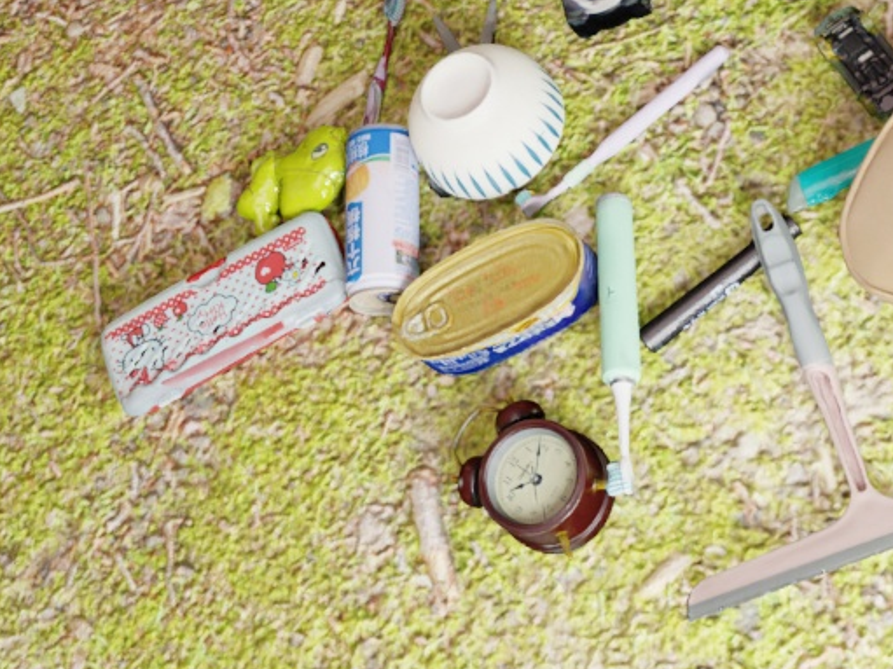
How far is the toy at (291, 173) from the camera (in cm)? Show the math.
Edges: (236, 209), (345, 154)
Actual size across the view: about 9.4 cm
Apparent size = sqrt((345 - 236)^2 + (209 - 154)^2) = 122 px
Focal length: about 1600 px
Distance from the camera = focal length * actual size / apparent size = 1600 * 9.4 / 122 = 123.3 cm
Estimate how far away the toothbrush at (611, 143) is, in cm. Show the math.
Edges: (520, 209), (730, 53)
Actual size across the view: about 19.0 cm
Apparent size = sqrt((730 - 520)^2 + (209 - 53)^2) = 262 px
Distance from the camera = focal length * actual size / apparent size = 1600 * 19.0 / 262 = 116.0 cm
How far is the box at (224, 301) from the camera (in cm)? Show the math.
Edges: (110, 377), (341, 250)
Actual size across the view: about 19.7 cm
Apparent size = sqrt((341 - 110)^2 + (377 - 250)^2) = 264 px
Distance from the camera = focal length * actual size / apparent size = 1600 * 19.7 / 264 = 119.4 cm
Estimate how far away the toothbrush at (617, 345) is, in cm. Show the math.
Edges: (613, 193), (626, 495)
Actual size across the view: about 20.2 cm
Apparent size = sqrt((626 - 613)^2 + (495 - 193)^2) = 302 px
Distance from the camera = focal length * actual size / apparent size = 1600 * 20.2 / 302 = 107.0 cm
